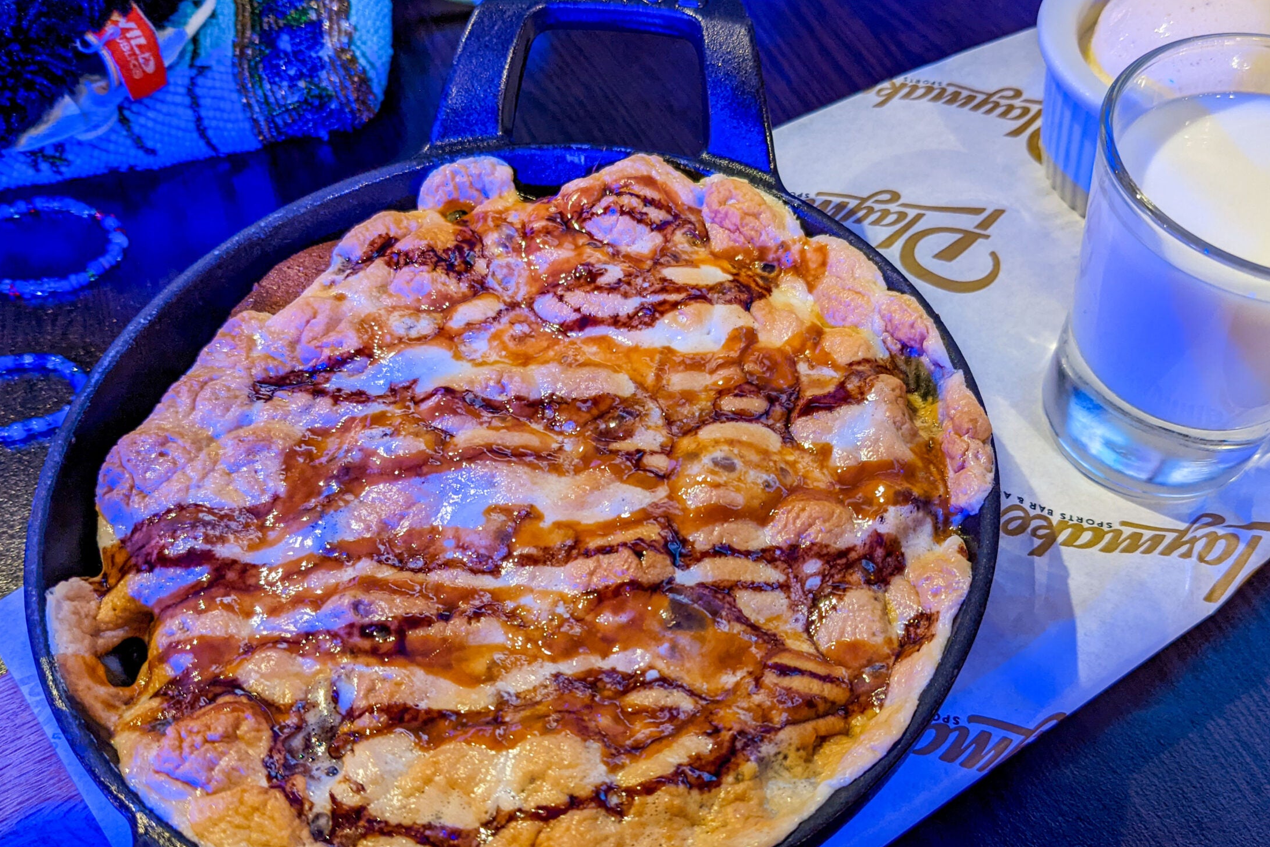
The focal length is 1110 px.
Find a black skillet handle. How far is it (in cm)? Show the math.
Location: (609, 11)
Edge pixels: (458, 47), (760, 64)
Span in pixels = sqrt((760 - 458)**2 + (64 - 47)**2) = 302 px
Actual span ~ 7.5 cm
Depth = focal length * actual span / span in pixels = 1110 * 7.5 / 302 = 27.6 cm
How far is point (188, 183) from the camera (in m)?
0.348
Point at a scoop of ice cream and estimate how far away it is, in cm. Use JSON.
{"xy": [1187, 8], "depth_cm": 29.4}
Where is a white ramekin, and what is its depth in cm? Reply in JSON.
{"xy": [1089, 88], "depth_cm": 29.6}
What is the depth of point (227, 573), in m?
0.220
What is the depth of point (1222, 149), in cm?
24.4
